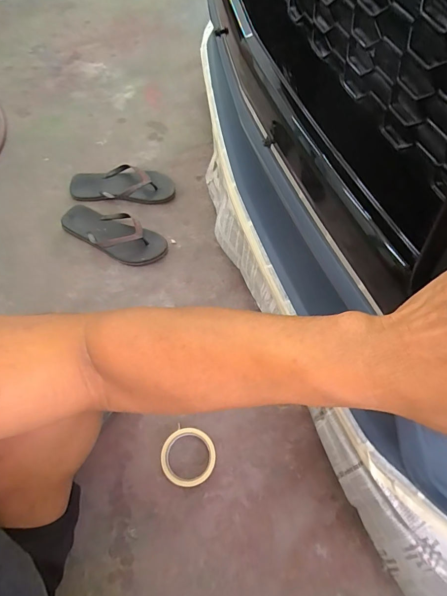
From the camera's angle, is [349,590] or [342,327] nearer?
[342,327]

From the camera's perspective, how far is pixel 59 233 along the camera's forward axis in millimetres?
859

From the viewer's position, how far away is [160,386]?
24.7cm

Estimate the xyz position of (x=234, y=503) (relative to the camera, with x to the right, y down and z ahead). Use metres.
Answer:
(0.019, 0.362, 0.626)

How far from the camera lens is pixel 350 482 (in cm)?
53.4

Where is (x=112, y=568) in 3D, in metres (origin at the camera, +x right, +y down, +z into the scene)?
(-0.182, 0.442, 0.579)

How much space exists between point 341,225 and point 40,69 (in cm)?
111.0

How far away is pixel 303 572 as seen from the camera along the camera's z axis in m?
0.575

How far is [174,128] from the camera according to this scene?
1.046 metres

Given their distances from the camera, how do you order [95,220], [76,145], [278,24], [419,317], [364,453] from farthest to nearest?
[76,145], [95,220], [278,24], [364,453], [419,317]

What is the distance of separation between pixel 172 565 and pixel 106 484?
173 millimetres

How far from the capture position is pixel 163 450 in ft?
2.154

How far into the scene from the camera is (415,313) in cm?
20.0

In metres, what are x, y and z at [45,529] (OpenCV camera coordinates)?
(-0.205, 0.266, 0.408)

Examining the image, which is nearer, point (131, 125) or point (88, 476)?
point (88, 476)

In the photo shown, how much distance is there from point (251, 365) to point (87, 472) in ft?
1.840

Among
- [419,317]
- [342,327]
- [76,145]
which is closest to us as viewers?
[419,317]

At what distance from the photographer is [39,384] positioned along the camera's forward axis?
9.12 inches

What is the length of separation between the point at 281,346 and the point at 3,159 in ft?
3.491

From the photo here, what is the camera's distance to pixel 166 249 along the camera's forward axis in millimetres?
835

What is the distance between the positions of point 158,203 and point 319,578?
0.839m

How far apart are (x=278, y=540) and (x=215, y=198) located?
704 millimetres

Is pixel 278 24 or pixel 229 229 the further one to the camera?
pixel 229 229
